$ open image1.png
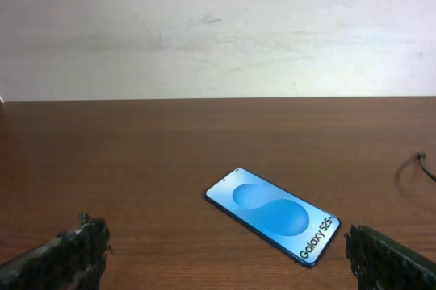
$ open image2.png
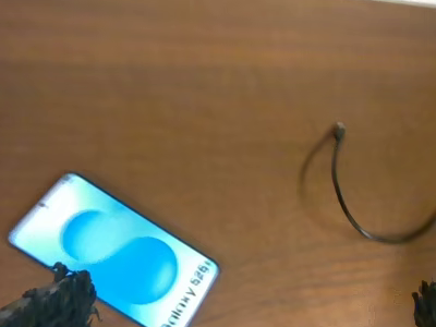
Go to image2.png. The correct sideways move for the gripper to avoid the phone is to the right.
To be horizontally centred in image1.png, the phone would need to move left.
